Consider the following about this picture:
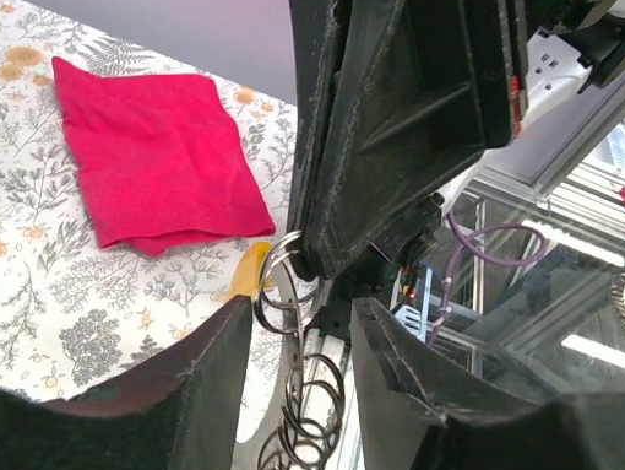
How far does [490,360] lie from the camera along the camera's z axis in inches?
21.73

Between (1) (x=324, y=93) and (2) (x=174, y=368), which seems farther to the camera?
(1) (x=324, y=93)

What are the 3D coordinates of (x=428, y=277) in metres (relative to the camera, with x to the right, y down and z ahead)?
(0.147, 0.055, 0.604)

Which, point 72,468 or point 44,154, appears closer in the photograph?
point 72,468

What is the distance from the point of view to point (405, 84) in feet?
0.49

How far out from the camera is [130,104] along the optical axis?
60.8cm

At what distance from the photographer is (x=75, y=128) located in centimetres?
57.1

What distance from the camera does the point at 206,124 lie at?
63.5cm

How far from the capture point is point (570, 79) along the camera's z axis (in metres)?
0.44

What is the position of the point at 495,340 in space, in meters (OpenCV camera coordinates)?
(0.221, 0.127, 0.571)

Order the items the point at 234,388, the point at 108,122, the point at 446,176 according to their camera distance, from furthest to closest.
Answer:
the point at 108,122, the point at 446,176, the point at 234,388

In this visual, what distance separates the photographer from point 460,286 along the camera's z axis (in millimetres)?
609

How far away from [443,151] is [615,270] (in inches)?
27.30

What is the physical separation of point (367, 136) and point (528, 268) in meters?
0.61

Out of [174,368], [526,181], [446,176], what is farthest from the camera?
[526,181]

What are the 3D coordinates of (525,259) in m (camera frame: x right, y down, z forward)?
(0.299, 0.035, 0.669)

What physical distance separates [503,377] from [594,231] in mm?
362

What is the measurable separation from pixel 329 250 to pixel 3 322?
423mm

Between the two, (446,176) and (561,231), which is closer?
(446,176)

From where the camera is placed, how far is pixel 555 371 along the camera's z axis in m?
0.57

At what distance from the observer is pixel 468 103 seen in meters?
0.15

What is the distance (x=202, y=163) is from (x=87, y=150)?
0.13 metres

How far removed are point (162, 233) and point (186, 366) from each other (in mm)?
434
